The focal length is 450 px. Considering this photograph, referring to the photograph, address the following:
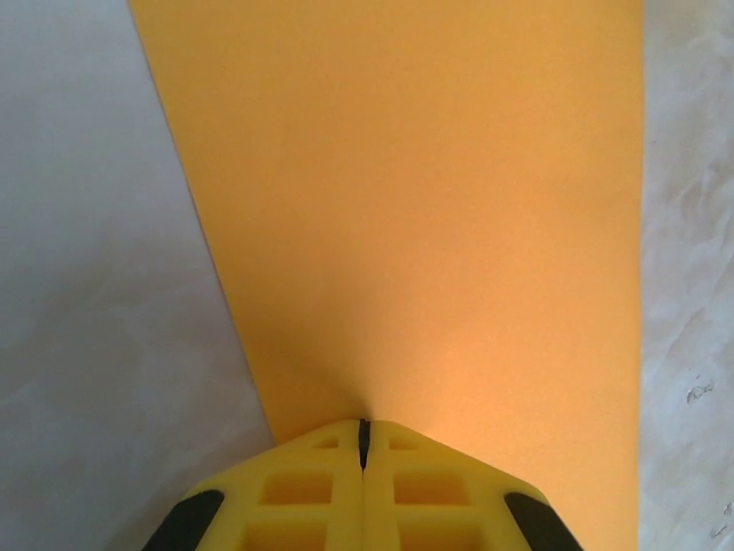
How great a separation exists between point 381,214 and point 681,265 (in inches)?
3.85

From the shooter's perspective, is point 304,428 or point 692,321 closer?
point 304,428

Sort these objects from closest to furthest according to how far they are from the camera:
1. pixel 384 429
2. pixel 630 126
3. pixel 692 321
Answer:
1. pixel 384 429
2. pixel 630 126
3. pixel 692 321

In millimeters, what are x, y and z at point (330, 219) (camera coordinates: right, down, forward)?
(-5, -11, 80)

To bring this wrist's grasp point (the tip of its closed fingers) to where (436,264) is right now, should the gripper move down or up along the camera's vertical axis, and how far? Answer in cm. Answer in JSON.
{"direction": "up", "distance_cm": 3.7}

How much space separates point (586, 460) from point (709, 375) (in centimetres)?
5.7

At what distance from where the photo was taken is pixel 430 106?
8.3 centimetres

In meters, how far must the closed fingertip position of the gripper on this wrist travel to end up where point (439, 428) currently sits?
0.020

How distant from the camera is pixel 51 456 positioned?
70 mm

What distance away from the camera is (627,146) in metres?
0.107

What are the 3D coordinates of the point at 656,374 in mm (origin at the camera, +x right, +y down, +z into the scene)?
(90, 29, 135)

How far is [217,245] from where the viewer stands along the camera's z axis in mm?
73

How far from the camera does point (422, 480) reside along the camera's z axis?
7.2cm

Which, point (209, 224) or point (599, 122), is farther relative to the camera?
point (599, 122)

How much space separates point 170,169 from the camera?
0.222 feet

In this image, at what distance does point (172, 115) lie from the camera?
6.6 centimetres

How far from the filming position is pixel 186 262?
72mm

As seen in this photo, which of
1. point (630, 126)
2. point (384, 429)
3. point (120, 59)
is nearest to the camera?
point (120, 59)

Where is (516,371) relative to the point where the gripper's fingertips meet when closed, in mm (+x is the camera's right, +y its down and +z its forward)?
(37, -12, 15)

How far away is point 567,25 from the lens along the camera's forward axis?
0.299 feet

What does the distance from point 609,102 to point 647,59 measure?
15mm

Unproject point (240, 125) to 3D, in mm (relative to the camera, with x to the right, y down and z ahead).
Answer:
(-19, -24, 70)

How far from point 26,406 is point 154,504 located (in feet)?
0.090

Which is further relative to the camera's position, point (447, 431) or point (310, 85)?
point (447, 431)

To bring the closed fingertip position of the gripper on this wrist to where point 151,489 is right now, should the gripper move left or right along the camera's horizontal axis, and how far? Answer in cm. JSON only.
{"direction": "left", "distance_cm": 3.7}

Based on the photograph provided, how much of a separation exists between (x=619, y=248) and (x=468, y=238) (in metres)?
0.048

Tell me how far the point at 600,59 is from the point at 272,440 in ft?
0.345
